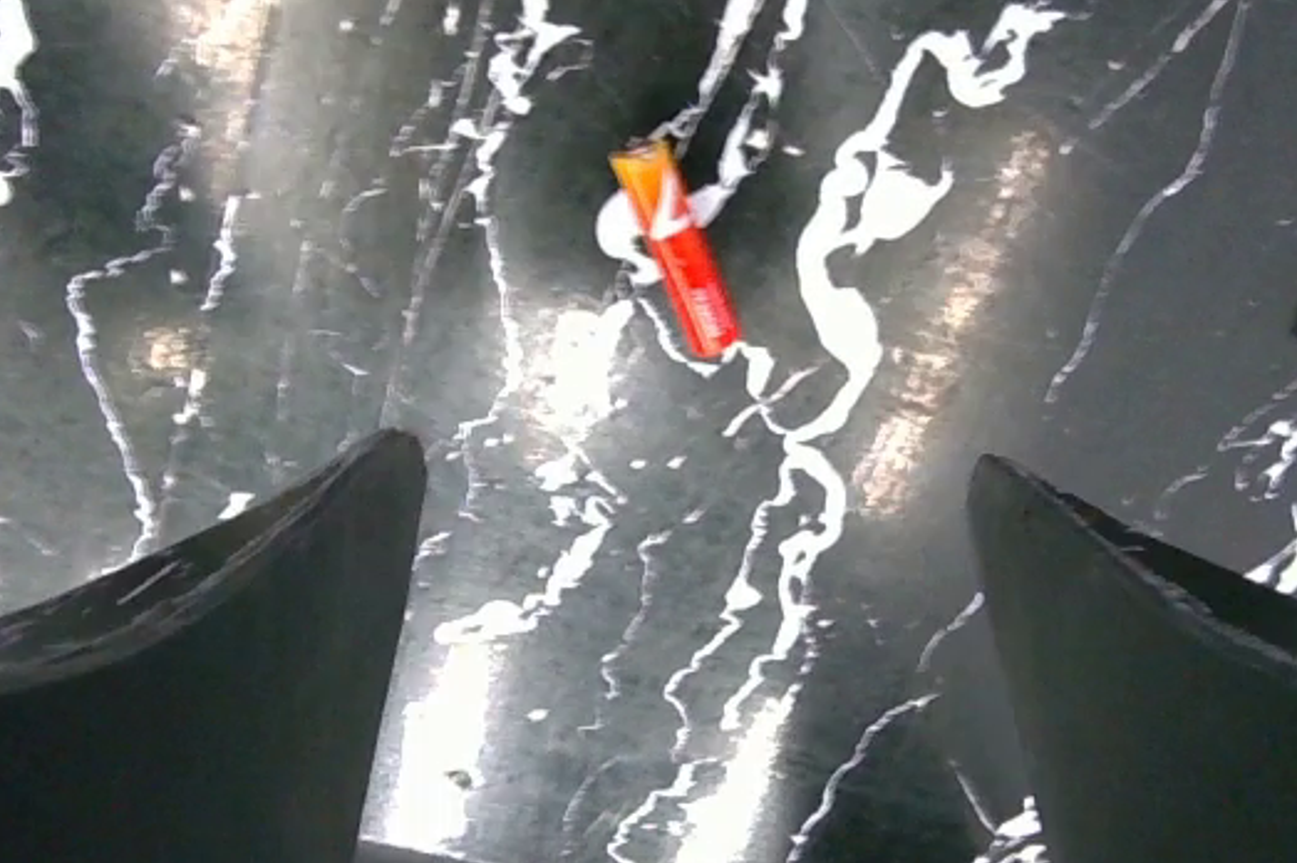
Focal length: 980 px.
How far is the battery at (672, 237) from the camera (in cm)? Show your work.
Actual size ≈ 4.3 cm
Edge pixels: (638, 146), (717, 355)
Apparent size = sqrt((717 - 638)^2 + (355 - 146)^2) = 223 px
Distance = focal length * actual size / apparent size = 980 * 4.3 / 223 = 18.9 cm
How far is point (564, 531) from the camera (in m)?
0.218
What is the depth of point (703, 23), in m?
0.178
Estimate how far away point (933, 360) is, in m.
0.208
